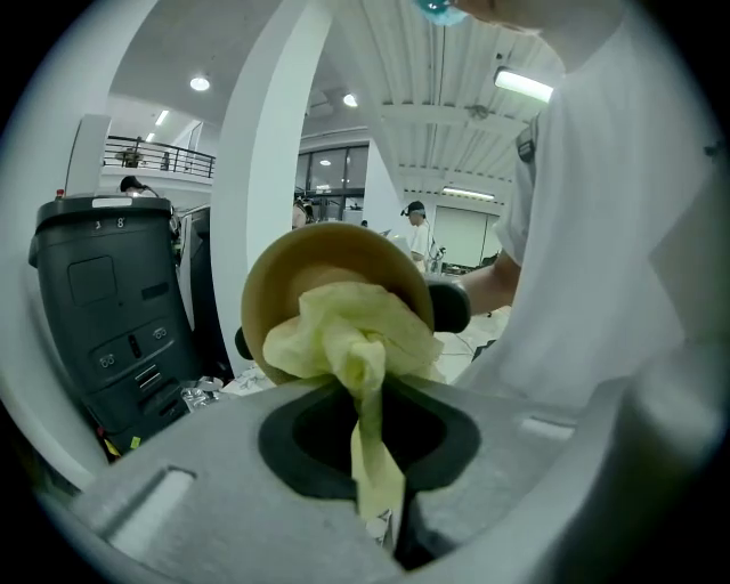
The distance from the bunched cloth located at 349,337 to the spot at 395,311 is 3.0 cm.
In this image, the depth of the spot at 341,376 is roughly 7.7 cm.
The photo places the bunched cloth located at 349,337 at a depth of 8.5 cm.
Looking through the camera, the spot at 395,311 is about 9.6 cm away.
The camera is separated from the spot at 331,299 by 9.4 cm.
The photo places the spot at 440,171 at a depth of 308.7 cm.
